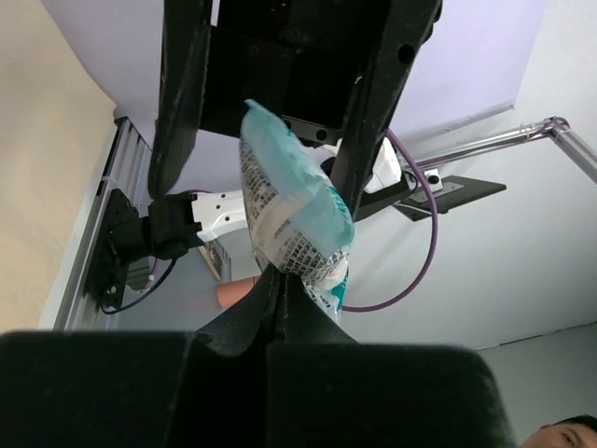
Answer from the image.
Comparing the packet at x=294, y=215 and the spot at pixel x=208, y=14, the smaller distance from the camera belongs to the packet at x=294, y=215.
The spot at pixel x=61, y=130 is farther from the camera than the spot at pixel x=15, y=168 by 96 millimeters.
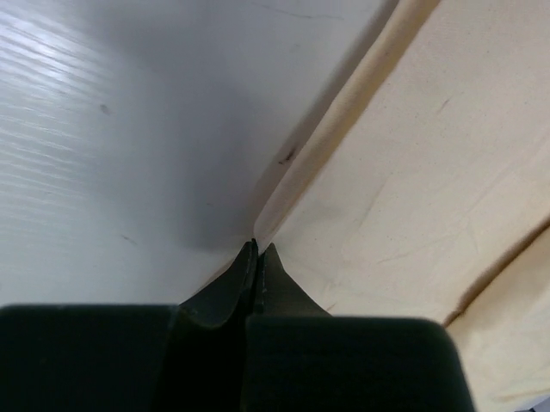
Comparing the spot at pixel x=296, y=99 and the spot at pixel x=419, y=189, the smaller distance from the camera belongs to the spot at pixel x=296, y=99.
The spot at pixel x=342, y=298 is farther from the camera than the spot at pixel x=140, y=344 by 182 millimeters.
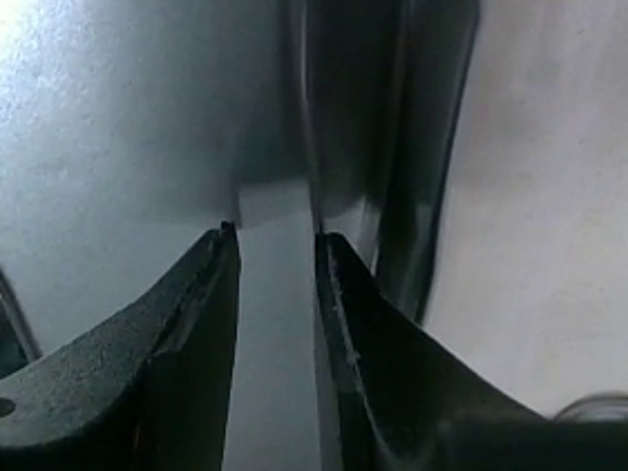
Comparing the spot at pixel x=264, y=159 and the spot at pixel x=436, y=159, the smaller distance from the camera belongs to the spot at pixel x=436, y=159.
